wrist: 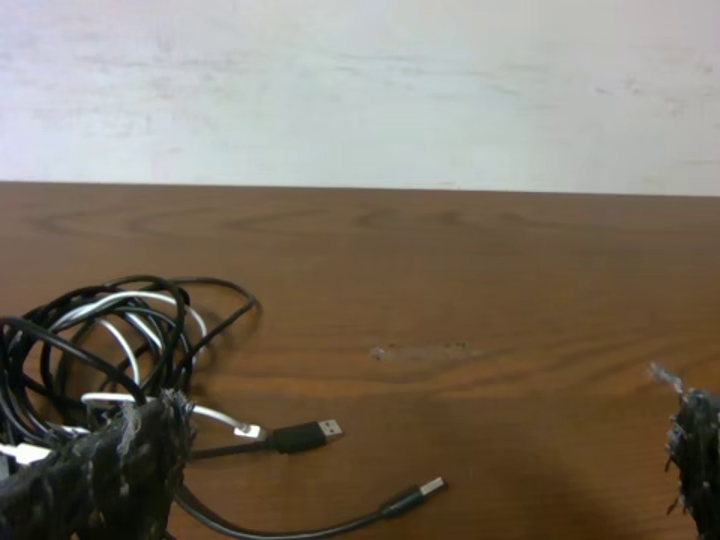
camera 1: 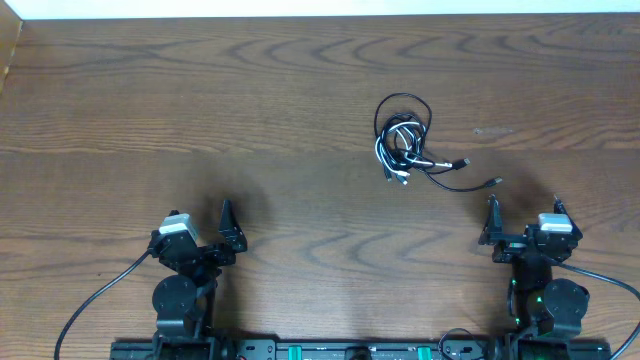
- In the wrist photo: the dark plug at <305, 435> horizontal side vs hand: Left
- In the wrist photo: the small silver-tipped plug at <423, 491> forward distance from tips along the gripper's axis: 12 cm
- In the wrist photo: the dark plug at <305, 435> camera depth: 29 cm
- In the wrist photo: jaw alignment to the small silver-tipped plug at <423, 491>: 0 cm to the right, then 15 cm down
